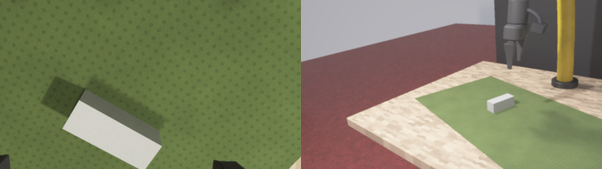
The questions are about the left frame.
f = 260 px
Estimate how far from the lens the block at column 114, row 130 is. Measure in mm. 225 millimetres
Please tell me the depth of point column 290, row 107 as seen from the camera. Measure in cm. 26.3 centimetres
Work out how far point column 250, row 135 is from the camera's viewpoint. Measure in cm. 27.0 centimetres
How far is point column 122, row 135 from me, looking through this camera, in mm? 227 millimetres
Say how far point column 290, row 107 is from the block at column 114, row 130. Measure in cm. 17.5 centimetres
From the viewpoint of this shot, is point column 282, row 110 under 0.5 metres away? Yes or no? Yes
